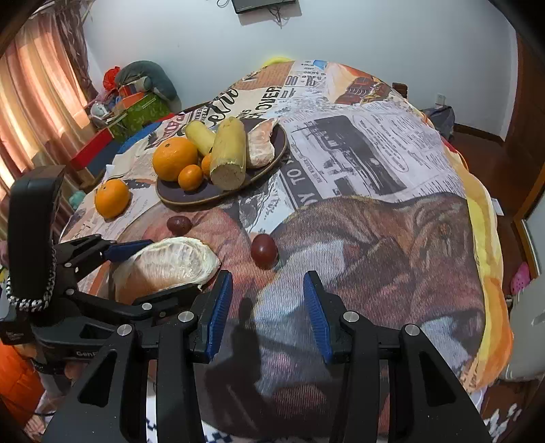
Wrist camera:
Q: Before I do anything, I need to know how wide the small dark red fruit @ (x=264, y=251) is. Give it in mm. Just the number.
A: 20
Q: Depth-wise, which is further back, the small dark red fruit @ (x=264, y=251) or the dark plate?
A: dark plate
